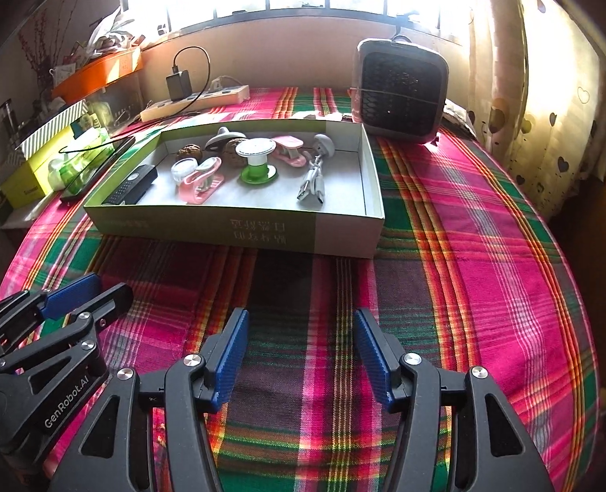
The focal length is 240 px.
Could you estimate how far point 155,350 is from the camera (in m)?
0.110

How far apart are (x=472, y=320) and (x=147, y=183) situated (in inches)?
11.72

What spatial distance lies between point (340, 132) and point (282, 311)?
0.188 m

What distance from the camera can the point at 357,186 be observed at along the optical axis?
0.199 metres

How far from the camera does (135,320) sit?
12.0 cm

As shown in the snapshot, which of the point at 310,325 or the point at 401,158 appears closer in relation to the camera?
the point at 310,325

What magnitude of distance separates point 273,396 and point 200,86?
0.690 meters

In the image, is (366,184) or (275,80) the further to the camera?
(275,80)

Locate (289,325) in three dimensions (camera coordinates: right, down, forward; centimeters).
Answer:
(-0.7, 4.3, 12.4)

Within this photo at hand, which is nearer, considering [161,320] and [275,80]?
[161,320]

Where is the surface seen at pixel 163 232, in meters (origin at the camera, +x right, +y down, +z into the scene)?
(-0.102, -0.010, 0.154)

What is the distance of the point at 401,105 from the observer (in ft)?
0.753

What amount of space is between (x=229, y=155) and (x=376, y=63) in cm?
19.5

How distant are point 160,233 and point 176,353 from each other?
3.52 inches

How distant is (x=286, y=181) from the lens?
205 millimetres

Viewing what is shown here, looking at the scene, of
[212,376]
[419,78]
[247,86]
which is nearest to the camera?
[212,376]

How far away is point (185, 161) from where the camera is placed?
0.205 metres

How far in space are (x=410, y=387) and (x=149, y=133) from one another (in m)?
0.489

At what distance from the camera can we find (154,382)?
0.198 feet

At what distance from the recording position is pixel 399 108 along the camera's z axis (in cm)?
23.3

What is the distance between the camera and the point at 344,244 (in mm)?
142

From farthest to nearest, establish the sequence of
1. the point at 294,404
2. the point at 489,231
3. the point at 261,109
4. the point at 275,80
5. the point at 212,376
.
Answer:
1. the point at 275,80
2. the point at 261,109
3. the point at 489,231
4. the point at 294,404
5. the point at 212,376

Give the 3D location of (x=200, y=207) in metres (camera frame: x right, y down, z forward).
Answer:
(-0.060, -0.023, 0.131)
